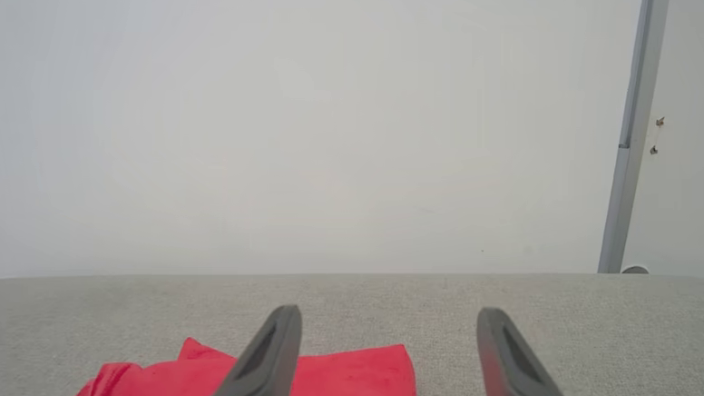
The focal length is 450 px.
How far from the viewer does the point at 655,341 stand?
32.8cm

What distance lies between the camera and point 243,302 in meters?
0.438

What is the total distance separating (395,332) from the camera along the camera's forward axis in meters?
0.361

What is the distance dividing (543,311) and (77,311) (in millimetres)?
464

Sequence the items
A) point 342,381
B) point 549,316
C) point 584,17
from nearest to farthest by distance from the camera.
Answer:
point 342,381 < point 549,316 < point 584,17

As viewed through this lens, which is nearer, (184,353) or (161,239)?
(184,353)

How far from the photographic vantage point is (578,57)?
0.548 metres

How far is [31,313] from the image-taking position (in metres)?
0.482

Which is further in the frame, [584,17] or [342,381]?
[584,17]

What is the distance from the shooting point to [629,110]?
562 mm

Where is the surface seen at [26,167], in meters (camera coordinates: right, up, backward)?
(-0.478, 0.043, -0.685)

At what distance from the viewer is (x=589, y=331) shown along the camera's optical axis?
344 millimetres

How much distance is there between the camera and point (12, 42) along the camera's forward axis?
624mm

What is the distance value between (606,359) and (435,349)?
12.7 centimetres

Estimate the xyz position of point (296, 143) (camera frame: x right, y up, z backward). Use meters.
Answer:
(-0.076, 0.072, -0.627)

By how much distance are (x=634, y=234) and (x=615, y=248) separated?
0.121 feet

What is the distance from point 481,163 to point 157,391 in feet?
1.545

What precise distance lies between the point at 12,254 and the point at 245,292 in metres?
0.518

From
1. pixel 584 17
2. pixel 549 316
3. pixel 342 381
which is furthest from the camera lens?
pixel 584 17

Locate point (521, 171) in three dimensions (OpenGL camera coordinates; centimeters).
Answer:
(22.9, 3.6, -59.8)

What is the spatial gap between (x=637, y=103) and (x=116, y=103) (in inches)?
27.08

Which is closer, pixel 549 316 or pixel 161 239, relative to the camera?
pixel 549 316

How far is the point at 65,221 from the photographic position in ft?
2.317
